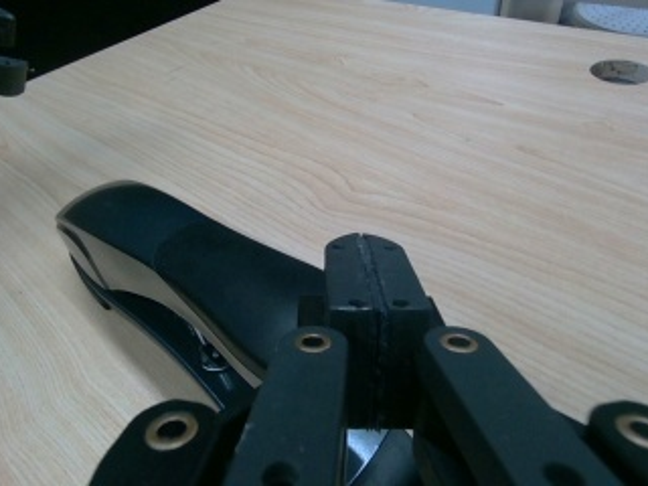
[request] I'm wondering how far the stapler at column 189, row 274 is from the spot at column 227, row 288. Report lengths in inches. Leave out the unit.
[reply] 0.9
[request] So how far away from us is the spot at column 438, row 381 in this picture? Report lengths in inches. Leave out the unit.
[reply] 2.4
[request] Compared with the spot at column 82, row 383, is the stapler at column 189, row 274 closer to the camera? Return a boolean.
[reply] True
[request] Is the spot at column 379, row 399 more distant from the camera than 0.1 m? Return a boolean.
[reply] False
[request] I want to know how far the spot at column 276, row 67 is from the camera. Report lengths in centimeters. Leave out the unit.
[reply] 47.0
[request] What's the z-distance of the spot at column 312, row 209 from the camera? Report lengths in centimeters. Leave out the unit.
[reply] 29.9
